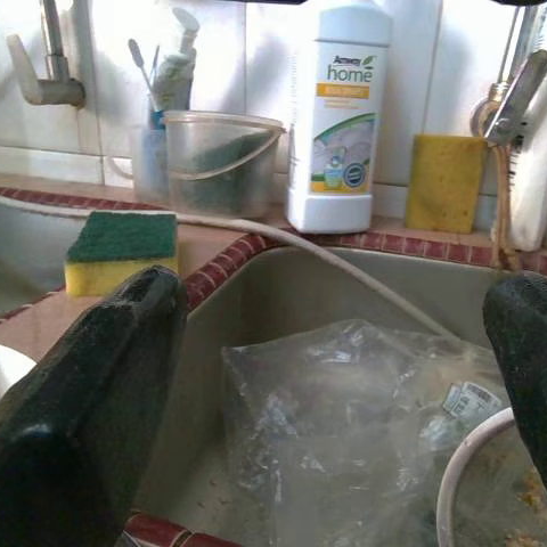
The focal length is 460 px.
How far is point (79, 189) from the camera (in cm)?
54.9
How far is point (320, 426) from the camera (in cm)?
34.5
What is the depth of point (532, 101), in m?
0.35
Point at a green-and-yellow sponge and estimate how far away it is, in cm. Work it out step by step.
Position in the image: (117, 244)
Edges: (67, 254), (176, 254)
Apparent size = 176 - 67 = 109 px
True size ≈ 6.6 cm
Distance from the camera = focal length · true size / apparent size = 460 · 6.6 / 109 = 27.9 cm
